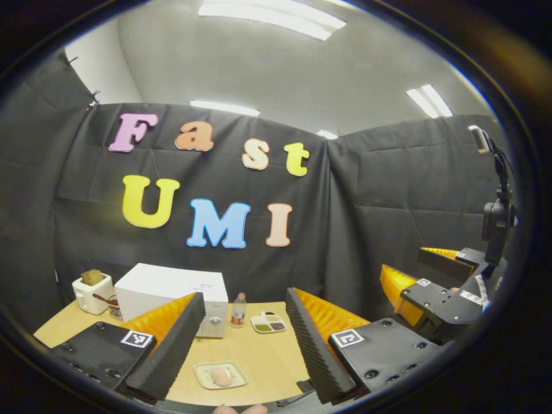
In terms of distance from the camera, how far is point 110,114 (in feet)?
2.603

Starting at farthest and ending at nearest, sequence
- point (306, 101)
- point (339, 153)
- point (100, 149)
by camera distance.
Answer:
1. point (306, 101)
2. point (339, 153)
3. point (100, 149)

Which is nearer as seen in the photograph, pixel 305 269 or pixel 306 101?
pixel 305 269

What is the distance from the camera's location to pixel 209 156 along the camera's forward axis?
3.728 feet

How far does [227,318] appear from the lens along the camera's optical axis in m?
0.783

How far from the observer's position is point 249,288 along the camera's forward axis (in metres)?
1.128

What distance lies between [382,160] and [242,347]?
141.4 centimetres

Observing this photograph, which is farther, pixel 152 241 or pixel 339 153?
pixel 339 153

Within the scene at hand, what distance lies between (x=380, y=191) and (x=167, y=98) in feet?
13.191

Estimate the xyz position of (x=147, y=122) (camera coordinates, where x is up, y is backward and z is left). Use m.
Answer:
(0.730, -0.974, 0.913)

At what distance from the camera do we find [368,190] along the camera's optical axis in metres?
1.090

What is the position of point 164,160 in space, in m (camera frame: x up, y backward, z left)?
(0.353, -1.001, 0.716)

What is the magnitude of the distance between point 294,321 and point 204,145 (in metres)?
1.266

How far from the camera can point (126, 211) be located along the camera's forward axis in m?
0.829

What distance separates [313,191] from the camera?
140.5cm

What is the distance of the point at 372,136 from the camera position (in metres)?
1.151

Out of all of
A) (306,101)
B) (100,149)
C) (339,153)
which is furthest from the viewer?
(306,101)

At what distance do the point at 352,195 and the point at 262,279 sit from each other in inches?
35.37

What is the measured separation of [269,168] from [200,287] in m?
0.976

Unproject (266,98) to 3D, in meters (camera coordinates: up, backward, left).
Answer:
(2.287, -2.870, 0.081)

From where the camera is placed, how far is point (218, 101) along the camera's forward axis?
2.910 m

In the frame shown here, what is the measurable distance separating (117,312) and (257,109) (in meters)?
3.890
